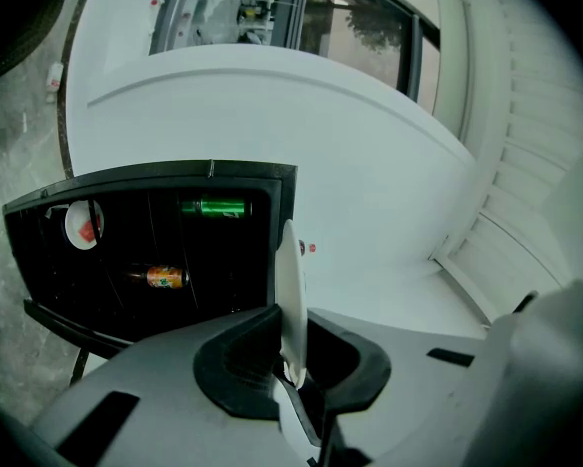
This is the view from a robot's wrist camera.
does the point at x=165, y=267 sit closer to the lens than the point at x=276, y=104 does
a: Yes b: No
a
Could you work out the distance between the point at x=318, y=285 and the point at x=194, y=142?
a: 89.6 centimeters b: 183.9 centimeters
a
Estimate how far from the lens the point at x=318, y=285 is.
a: 137.8 centimeters b: 219.8 centimeters c: 86.4 centimeters d: 54.2 centimeters
c
